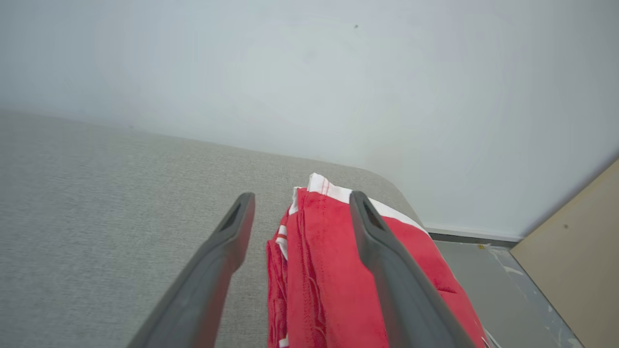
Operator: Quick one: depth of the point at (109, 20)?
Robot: Around 0.383m.
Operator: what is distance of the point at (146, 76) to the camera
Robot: Somewhere near 0.444m.
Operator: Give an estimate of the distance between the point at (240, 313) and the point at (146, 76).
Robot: I get 0.484m.
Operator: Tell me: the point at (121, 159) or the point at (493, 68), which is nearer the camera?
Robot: The closer one is the point at (121, 159).
